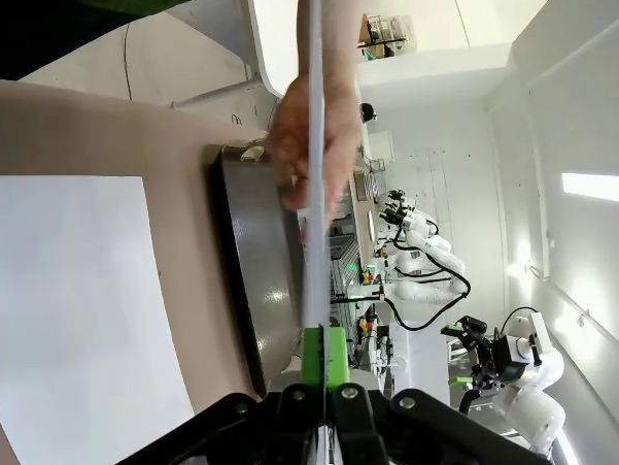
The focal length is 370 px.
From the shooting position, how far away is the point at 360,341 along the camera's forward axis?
228.1 centimetres

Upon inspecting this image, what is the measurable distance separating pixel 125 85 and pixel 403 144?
4.088 metres

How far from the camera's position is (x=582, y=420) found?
2315 millimetres

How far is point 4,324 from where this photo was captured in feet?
0.584

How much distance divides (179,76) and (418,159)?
3.721 meters

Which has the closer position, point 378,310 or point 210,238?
point 210,238

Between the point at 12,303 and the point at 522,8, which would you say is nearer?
the point at 12,303

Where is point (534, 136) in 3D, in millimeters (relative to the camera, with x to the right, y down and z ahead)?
(2233, -970, 3158)

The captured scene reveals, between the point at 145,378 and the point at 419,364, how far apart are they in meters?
2.043

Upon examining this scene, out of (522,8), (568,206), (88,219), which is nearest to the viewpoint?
(88,219)

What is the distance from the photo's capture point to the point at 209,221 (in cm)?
46.8

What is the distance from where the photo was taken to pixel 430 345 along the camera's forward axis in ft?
6.667

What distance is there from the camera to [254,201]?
0.600 meters

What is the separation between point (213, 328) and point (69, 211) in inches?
9.54

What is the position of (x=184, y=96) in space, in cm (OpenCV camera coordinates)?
(-71.2, -78.2, 195.6)

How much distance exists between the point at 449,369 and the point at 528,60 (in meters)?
2.835

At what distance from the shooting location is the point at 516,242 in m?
4.227

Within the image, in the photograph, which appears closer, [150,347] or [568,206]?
[150,347]

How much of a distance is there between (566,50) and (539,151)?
1233mm

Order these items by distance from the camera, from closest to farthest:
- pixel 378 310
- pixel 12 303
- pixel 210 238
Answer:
pixel 12 303, pixel 210 238, pixel 378 310

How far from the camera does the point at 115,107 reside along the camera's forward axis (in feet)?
1.031

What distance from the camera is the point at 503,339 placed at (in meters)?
0.564

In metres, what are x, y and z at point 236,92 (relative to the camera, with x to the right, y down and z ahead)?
(-0.227, -0.437, 1.089)
